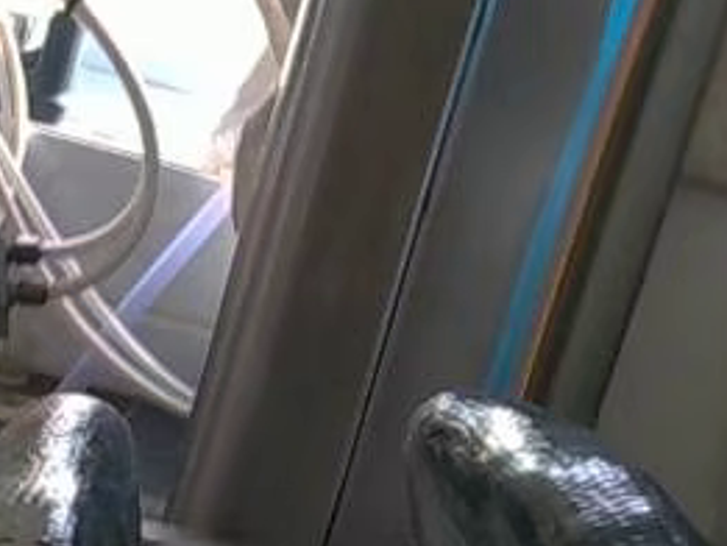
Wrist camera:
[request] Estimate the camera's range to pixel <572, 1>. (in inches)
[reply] 12.3
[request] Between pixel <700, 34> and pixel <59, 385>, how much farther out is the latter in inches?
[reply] 7.1
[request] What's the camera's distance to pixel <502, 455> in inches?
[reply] 3.4
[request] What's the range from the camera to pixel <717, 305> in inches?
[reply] 18.6
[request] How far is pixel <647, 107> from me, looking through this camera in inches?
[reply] 12.5
